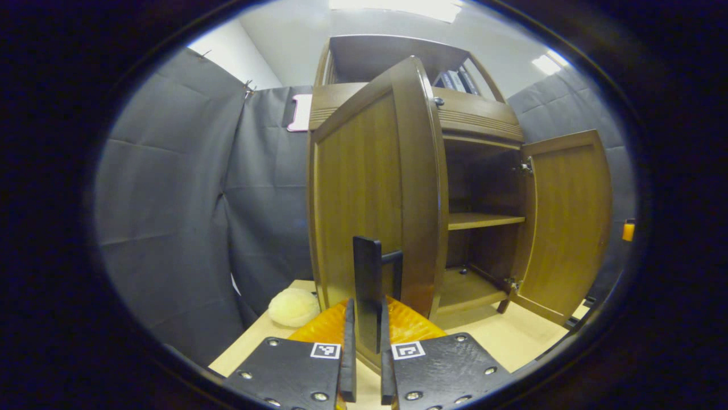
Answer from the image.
**Question:** Camera distance of the point at x=318, y=325, in cm? Leave out the unit.
**Answer:** 7.9

